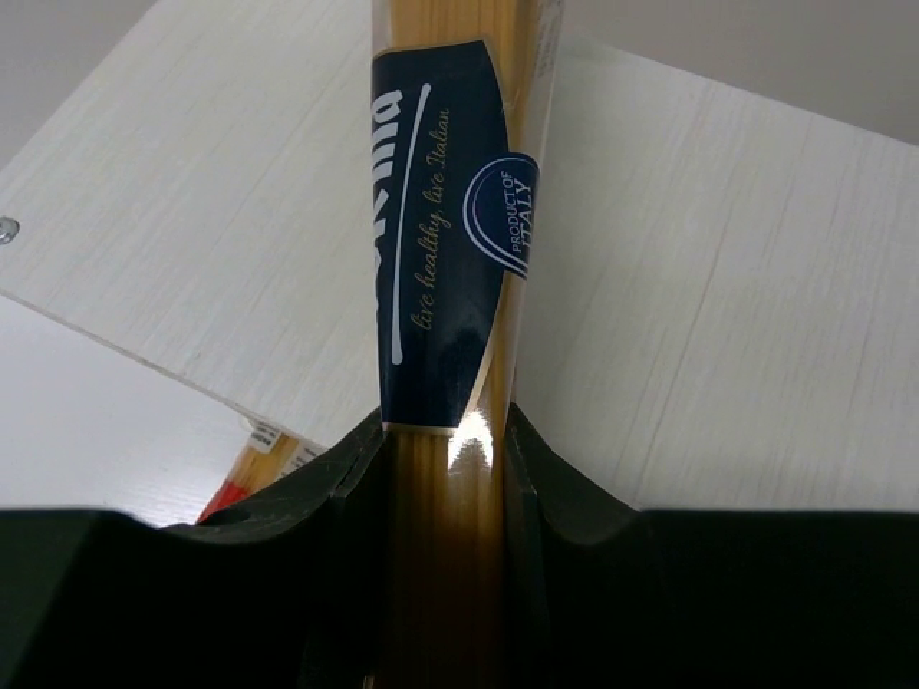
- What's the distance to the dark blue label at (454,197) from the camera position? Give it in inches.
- 5.1 inches
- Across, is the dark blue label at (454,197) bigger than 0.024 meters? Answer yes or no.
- yes
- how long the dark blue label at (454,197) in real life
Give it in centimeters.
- 9.0 centimeters
